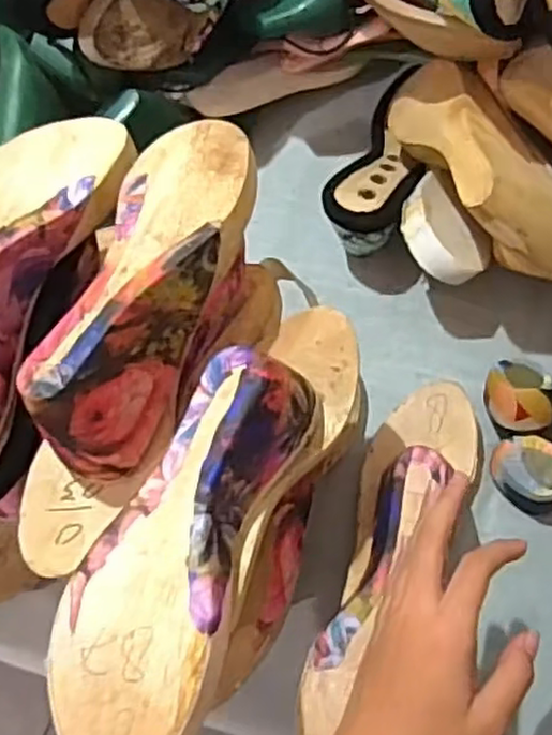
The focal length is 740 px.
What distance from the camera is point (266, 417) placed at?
406 mm

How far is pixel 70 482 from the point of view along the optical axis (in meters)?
0.48

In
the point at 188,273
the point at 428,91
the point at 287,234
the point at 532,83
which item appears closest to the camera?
the point at 188,273

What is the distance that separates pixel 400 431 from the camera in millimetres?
580

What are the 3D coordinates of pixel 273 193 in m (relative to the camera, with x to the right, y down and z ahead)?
(-0.001, -0.168, 0.708)

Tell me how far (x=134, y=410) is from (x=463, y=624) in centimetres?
21.5

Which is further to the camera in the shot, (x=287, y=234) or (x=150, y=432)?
(x=287, y=234)

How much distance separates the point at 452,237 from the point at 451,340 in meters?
0.10

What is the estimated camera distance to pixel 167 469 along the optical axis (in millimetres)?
389

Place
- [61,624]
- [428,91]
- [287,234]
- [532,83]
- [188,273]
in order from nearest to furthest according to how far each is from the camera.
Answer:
[61,624]
[188,273]
[532,83]
[428,91]
[287,234]

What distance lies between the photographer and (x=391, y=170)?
64.1 centimetres

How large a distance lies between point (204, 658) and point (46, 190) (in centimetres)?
28.9

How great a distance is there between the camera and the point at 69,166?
477 millimetres

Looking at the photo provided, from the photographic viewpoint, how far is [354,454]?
605mm

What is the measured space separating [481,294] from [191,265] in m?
0.30

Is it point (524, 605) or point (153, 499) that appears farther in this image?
point (524, 605)

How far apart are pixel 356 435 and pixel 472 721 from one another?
28.0 centimetres

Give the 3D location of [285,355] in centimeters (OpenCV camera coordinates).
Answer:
(0.7, -0.9, 48.8)

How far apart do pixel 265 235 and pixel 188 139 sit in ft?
0.76

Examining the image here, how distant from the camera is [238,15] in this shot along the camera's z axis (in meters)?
0.66

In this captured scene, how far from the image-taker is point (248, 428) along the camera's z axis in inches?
15.61

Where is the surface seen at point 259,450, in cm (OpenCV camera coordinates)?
(-0.8, 4.4, 41.2)

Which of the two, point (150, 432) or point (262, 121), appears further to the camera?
point (262, 121)
